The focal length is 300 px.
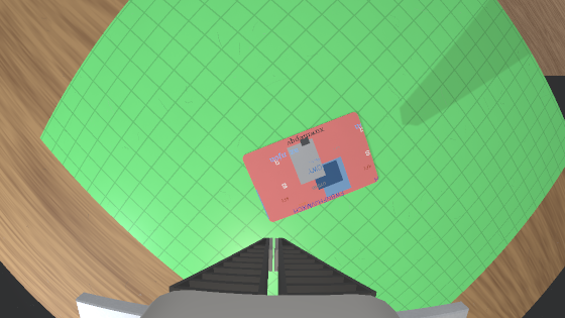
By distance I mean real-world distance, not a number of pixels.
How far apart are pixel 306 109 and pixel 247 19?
74mm

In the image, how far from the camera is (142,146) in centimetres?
20.3

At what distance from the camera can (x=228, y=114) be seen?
0.657 ft

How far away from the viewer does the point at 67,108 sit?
0.640ft

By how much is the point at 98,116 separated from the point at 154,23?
83mm

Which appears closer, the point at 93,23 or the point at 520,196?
the point at 93,23

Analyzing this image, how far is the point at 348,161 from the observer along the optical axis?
208mm

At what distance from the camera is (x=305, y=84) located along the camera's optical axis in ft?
0.648

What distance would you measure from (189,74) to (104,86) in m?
0.070

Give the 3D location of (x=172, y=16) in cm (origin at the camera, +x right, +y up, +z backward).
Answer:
(-7.8, 10.1, -18.5)

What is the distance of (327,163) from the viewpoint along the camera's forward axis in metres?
0.208

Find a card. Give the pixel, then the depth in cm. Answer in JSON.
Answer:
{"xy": [312, 167], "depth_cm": 20.8}

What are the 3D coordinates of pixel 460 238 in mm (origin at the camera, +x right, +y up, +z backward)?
(158, -70, -225)

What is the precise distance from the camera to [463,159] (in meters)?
0.210

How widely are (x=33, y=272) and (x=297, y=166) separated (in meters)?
0.304

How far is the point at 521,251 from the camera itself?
23.4cm
